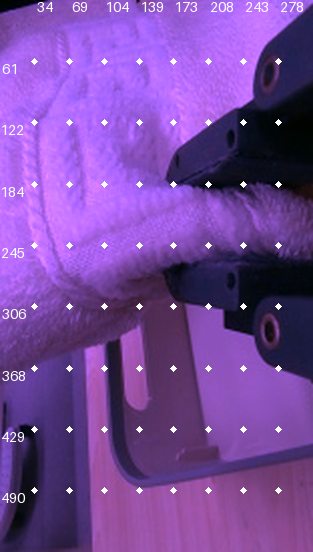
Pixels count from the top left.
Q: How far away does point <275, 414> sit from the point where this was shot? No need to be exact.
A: I'd estimate 307 mm.
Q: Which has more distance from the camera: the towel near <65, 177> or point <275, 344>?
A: Probably the towel near <65, 177>.
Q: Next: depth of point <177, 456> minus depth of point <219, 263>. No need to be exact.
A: 235 mm more distance.
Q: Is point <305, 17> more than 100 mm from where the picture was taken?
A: No
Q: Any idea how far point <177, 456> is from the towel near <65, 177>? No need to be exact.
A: It's about 266 mm.
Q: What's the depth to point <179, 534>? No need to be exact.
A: It's about 359 mm away.
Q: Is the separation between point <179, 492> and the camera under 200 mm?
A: No
